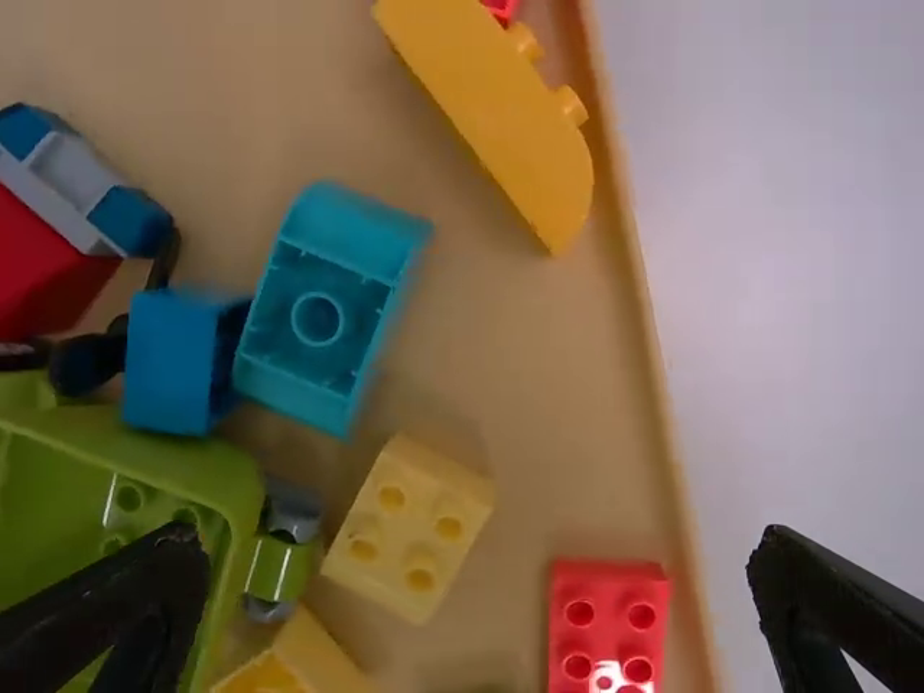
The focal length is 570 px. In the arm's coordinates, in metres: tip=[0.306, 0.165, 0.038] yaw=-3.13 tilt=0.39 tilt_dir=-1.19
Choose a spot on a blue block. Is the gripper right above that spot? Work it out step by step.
Blue block: pixel (178, 360)
Spot straight below the gripper: (511, 450)
Error right in the picture ~ -0.074 m
Error up in the picture ~ 0.030 m
Picture right, in the arm's axes = (cos(yaw), sin(yaw)) = (cos(-3.13), sin(-3.13)) = (-1.000, -0.012)
Picture up, in the arm's axes = (-sin(yaw), cos(yaw)) = (0.012, -1.000)
Move = error right * picture right + error up * picture up = -0.074 * (-1.000, -0.012) + 0.030 * (0.012, -1.000) = (0.074, -0.029) m
Target = tip + move = (0.306, 0.165) + (0.074, -0.029) = (0.380, 0.136) m
Length of the move = sqrt(0.074**2 + (-0.029)**2) = 0.079 m
Lined up (within 0.02 m)? 0.079 >= 0.02, so no
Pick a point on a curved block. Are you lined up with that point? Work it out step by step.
Curved block: pixel (500, 107)
Spot straight below the gripper: (511, 450)
Error right in the picture ~ 0.002 m
Error up in the picture ~ 0.082 m
Picture right, in the arm's axes = (cos(yaw), sin(yaw)) = (cos(-3.13), sin(-3.13)) = (-1.000, -0.012)
Picture up, in the arm's axes = (-sin(yaw), cos(yaw)) = (0.012, -1.000)
Move = error right * picture right + error up * picture up = 0.002 * (-1.000, -0.012) + 0.082 * (0.012, -1.000) = (-0.001, -0.082) m
Target = tip + move = (0.306, 0.165) + (-0.001, -0.082) = (0.305, 0.083) m
Length of the move = sqrt((-0.001)**2 + (-0.082)**2) = 0.082 m
Lined up (within 0.02 m)? 0.082 >= 0.02, so no
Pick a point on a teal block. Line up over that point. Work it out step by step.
Teal block: pixel (327, 296)
Spot straight below the gripper: (511, 450)
Error right in the picture ~ -0.041 m
Error up in the picture ~ 0.043 m
Picture right, in the arm's axes = (cos(yaw), sin(yaw)) = (cos(-3.13), sin(-3.13)) = (-1.000, -0.012)
Picture up, in the arm's axes = (-sin(yaw), cos(yaw)) = (0.012, -1.000)
Move = error right * picture right + error up * picture up = -0.041 * (-1.000, -0.012) + 0.043 * (0.012, -1.000) = (0.042, -0.043) m
Target = tip + move = (0.306, 0.165) + (0.042, -0.043) = (0.348, 0.122) m
Length of the move = sqrt(0.042**2 + (-0.043)**2) = 0.060 m
Already lined up (within 0.02 m)? 0.060 >= 0.02, so no
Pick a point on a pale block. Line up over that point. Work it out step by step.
Pale block: pixel (409, 530)
Spot straight below the gripper: (511, 450)
Error right in the picture ~ -0.024 m
Error up in the picture ~ -0.017 m
Picture right, in the arm's axes = (cos(yaw), sin(yaw)) = (cos(-3.13), sin(-3.13)) = (-1.000, -0.012)
Picture up, in the arm's axes = (-sin(yaw), cos(yaw)) = (0.012, -1.000)
Move = error right * picture right + error up * picture up = -0.024 * (-1.000, -0.012) + (-0.017) * (0.012, -1.000) = (0.024, 0.017) m
Target = tip + move = (0.306, 0.165) + (0.024, 0.017) = (0.330, 0.182) m
Length of the move = sqrt(0.024**2 + 0.017**2) = 0.029 m
Already lined up (within 0.02 m)? 0.029 >= 0.02, so no
